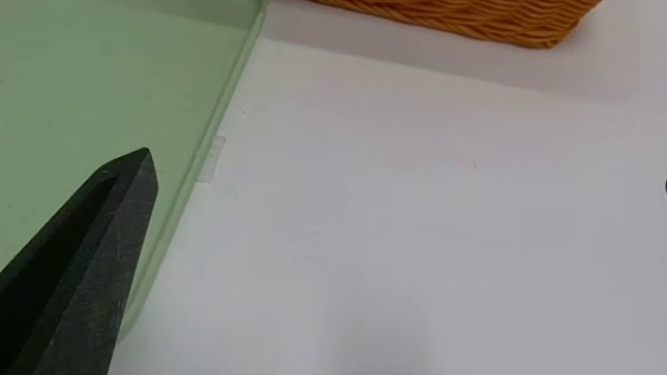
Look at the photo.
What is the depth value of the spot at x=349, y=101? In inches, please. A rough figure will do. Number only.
14
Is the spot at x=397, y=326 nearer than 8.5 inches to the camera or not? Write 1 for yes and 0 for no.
0
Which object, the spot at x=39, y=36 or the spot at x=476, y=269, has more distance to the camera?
spot at x=39, y=36
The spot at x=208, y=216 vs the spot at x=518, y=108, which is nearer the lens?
spot at x=208, y=216
